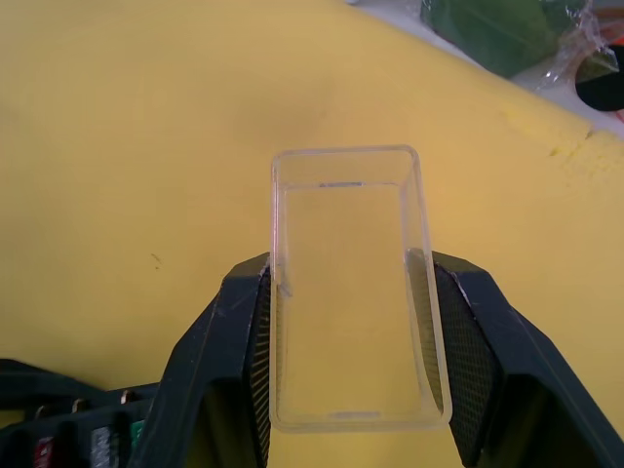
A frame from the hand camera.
Estimate the camera's range to pixel 194,325. Give it in mm. Format: JSON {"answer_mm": 67}
Please estimate how far pixel 254,314 lies from pixel 194,325. Give it in mm. Format: JSON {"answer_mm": 11}
Pixel 463,452 or pixel 73,386: which one is nearer the camera? Format: JSON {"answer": "pixel 463,452"}
Which has the larger depth value, pixel 179,368 or pixel 323,191? Format: JSON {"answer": "pixel 323,191"}
How far is pixel 179,368 from pixel 73,386 in mm? Format: JSON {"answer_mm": 120}
